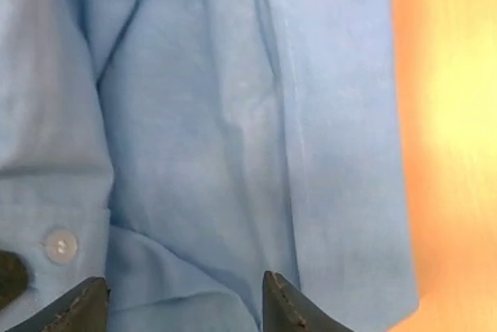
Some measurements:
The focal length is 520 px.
Of two statements, 'the blue cloth @ (156, 82) is left of the centre' and 'the blue cloth @ (156, 82) is right of the centre', which is false, the second or the first?
the second

On a centred gripper, which side is a bumper pad against the white button @ (61, 244) least needed, right or left?
right

